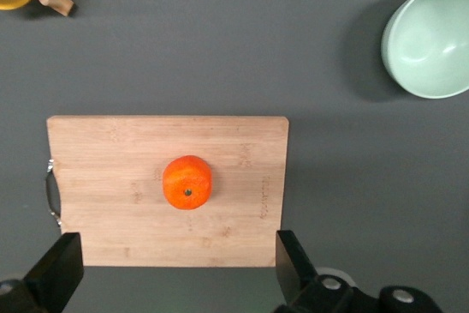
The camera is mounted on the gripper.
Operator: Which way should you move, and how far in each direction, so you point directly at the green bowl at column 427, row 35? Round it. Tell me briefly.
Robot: 30 cm right and 16 cm up.
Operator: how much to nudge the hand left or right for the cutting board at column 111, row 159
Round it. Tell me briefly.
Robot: Around 12 cm left.
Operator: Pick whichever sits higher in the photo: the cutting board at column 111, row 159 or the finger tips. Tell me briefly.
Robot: In the photo, the cutting board at column 111, row 159 appears higher than the finger tips.
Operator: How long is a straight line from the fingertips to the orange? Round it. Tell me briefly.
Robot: Roughly 25 cm.
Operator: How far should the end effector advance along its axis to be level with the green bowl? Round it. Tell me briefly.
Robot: Looks like 28 cm.
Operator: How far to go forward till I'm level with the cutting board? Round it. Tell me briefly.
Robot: Something like 30 cm.
